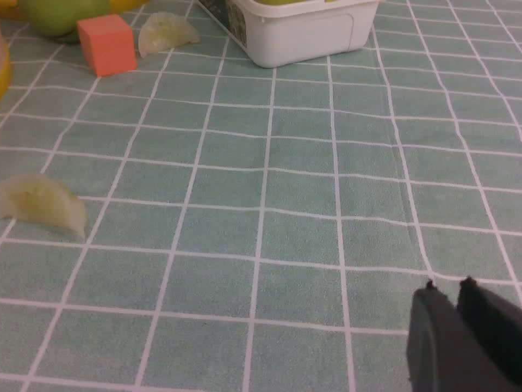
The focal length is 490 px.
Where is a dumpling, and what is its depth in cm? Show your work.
Position in the image: (36, 202)
Edges: (34, 222), (44, 175)
Size in pixels = √((44 − 34)² + (222 − 175)²) = 48 px
True size ≈ 3.0 cm
Distance = focal length × true size ÷ size in pixels = 490 × 3.0 ÷ 48 = 30.6 cm
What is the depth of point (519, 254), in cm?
29.6
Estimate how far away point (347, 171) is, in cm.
34.6
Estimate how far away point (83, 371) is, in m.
0.231
